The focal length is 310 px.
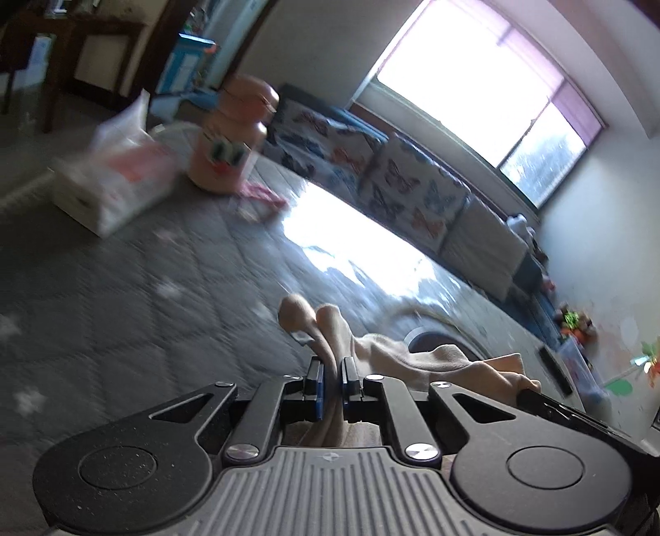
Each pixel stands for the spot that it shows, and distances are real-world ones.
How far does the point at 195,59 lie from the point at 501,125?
10.441 feet

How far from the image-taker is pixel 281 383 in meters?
0.103

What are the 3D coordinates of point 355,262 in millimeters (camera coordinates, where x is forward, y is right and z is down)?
(443, 33, -42)

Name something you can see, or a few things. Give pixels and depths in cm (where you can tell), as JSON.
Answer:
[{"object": "grey quilted star cover", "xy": [124, 297], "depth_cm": 20.3}, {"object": "cream-coloured garment", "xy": [396, 355]}]

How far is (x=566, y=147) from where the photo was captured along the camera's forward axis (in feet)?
7.051

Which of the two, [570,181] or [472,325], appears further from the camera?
[570,181]

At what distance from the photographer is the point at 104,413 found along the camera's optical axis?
0.140 m

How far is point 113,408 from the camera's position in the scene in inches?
5.72

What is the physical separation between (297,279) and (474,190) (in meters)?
2.341

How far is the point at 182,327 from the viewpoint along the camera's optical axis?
0.717ft

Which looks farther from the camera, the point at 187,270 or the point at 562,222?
the point at 562,222

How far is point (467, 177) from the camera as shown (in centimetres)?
239.9

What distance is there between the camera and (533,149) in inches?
89.03

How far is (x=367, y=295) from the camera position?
1.298ft

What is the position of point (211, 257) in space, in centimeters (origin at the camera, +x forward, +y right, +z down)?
(28.9, -12.1, -3.3)

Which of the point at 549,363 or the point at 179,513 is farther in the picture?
the point at 549,363

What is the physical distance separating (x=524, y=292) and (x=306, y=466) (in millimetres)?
2459

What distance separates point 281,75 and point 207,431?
209.0 centimetres
